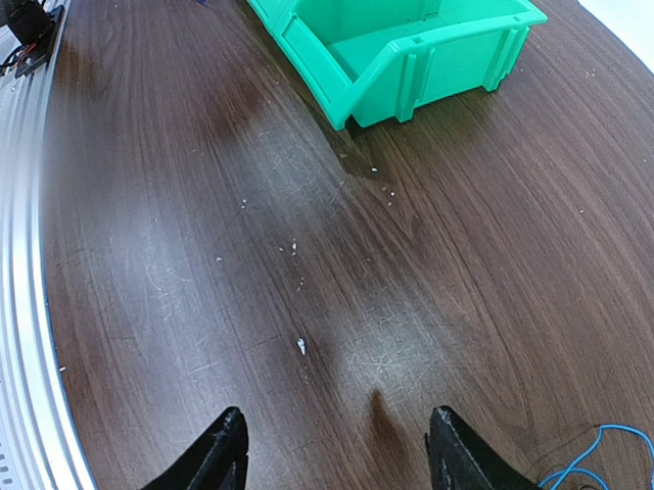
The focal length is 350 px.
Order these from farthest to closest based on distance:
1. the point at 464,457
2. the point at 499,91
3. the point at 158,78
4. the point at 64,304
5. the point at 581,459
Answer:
1. the point at 158,78
2. the point at 499,91
3. the point at 64,304
4. the point at 581,459
5. the point at 464,457

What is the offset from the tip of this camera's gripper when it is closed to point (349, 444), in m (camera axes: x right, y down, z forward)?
(0.008, 0.059, 0.080)

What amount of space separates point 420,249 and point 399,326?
0.049 meters

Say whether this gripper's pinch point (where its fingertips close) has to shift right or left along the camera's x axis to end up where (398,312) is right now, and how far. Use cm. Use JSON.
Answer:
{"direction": "right", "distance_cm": 3.7}

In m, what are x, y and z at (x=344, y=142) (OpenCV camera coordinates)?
(0.009, -0.072, 0.241)

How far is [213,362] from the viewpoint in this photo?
191 millimetres

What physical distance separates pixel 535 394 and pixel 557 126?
0.709ft

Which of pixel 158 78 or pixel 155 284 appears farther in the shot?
pixel 158 78

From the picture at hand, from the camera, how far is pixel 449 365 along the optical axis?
185mm

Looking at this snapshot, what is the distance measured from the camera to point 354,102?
0.649 ft

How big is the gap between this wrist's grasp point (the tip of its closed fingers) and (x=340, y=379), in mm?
97

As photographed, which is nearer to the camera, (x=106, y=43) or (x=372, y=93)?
(x=372, y=93)

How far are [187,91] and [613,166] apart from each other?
0.382m

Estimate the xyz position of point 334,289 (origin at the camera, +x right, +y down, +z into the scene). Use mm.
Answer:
(2, 28, 205)

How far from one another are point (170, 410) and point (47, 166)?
26.4 cm

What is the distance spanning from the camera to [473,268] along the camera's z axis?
0.671 feet

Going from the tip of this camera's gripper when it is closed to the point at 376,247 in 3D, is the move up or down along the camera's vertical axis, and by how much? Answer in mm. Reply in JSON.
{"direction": "up", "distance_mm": 52}

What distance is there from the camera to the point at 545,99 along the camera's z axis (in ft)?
0.829

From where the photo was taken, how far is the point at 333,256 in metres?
0.212

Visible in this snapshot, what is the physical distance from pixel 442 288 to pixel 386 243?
44 mm

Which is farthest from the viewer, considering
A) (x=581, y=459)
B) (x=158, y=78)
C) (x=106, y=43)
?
(x=106, y=43)

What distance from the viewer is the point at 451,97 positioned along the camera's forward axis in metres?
0.253

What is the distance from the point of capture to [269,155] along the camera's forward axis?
0.240m

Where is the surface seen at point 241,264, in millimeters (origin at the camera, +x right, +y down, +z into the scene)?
(-56, 14, 212)

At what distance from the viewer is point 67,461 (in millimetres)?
165

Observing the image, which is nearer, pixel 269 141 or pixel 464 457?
pixel 464 457

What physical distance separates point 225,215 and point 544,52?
348 millimetres
